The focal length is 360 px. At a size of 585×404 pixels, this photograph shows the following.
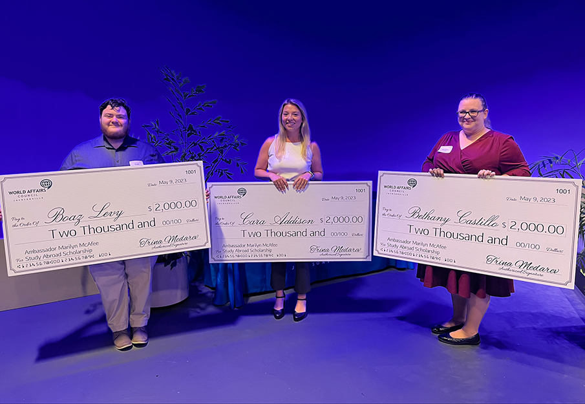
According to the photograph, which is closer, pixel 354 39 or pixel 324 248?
pixel 324 248

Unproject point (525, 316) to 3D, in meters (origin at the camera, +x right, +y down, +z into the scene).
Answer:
(1.58, 0.77, 2.44)

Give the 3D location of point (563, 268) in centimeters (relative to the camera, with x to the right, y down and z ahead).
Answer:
(132, 33, 176)

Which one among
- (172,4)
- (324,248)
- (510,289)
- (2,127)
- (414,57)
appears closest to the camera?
(510,289)

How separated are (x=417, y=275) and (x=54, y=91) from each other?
3.09 m

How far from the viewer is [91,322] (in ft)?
7.92

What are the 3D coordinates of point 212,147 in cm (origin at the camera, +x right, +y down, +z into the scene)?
(-58, -40, 262)

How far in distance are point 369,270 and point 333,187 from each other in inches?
55.2

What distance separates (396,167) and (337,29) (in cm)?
179

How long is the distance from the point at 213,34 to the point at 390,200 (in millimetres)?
2721

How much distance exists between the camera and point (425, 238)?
6.77 feet

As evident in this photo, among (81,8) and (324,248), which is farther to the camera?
(81,8)

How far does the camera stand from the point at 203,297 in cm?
281

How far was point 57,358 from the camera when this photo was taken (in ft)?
6.50

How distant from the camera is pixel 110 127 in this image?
1.89 metres

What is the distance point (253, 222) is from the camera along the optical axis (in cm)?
226

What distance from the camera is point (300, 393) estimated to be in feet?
5.42

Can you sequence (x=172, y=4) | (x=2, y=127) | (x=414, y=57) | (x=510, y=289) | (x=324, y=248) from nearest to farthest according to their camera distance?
(x=510, y=289) → (x=324, y=248) → (x=2, y=127) → (x=172, y=4) → (x=414, y=57)

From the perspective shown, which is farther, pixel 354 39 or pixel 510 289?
pixel 354 39

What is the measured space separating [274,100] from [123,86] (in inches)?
61.9

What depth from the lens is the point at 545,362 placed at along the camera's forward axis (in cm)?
189

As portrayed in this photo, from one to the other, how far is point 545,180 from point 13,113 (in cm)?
357

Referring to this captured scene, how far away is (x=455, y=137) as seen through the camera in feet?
6.54
